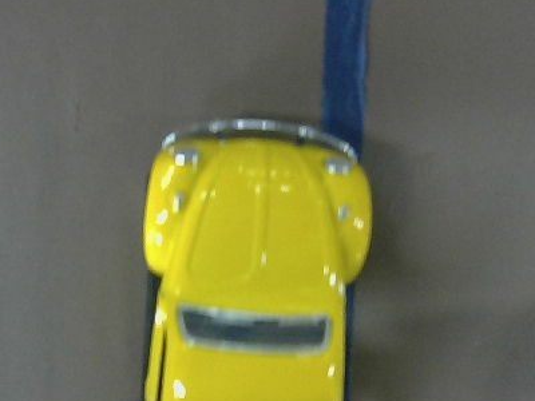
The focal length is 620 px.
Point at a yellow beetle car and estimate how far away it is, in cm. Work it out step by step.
Pixel: (256, 231)
Opposite edges: (152, 341), (344, 349)
Size in pixels = √((344 - 152)² + (349 - 341)²) = 192 px
Real size ≈ 4.0 cm
Depth = focal length · real size / size in pixels = 620 · 4.0 / 192 = 12.9 cm
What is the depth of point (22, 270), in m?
0.153
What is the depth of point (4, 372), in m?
0.157
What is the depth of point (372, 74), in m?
0.145
